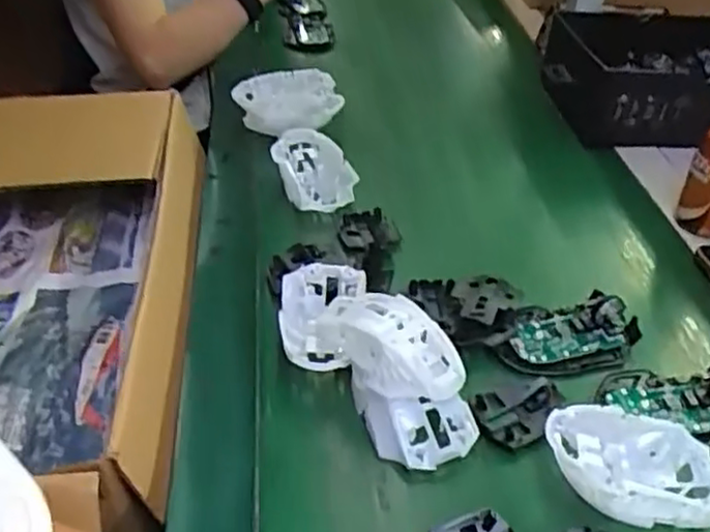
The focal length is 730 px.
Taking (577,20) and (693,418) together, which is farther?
(577,20)

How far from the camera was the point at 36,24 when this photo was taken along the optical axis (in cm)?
123.6

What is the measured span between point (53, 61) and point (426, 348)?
103.7cm

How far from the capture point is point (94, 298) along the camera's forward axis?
2.215 ft

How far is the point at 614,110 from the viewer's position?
774 millimetres

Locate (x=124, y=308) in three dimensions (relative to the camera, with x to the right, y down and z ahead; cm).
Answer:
(-20.5, 3.8, 65.1)

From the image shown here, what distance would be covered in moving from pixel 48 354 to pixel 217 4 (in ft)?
2.31

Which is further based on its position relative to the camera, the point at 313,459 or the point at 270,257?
the point at 270,257

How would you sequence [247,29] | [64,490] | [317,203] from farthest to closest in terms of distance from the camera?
[247,29] → [317,203] → [64,490]

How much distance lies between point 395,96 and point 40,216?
56.4 cm

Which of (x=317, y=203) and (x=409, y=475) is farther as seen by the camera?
(x=317, y=203)

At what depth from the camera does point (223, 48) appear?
1004mm

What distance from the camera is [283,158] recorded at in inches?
30.34

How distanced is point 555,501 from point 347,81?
750 millimetres

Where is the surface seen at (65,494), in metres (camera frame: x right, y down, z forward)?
(-0.170, 0.134, 0.430)

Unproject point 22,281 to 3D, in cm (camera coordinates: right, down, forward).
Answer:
(-31.6, 1.4, 69.3)

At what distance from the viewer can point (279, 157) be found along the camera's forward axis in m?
0.77

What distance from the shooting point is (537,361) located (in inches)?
21.99

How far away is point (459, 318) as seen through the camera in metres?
0.59

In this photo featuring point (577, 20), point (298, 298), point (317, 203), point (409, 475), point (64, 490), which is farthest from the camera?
point (577, 20)

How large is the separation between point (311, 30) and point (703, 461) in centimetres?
103.7

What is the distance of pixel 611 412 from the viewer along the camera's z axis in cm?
48.5

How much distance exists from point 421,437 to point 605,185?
541 mm
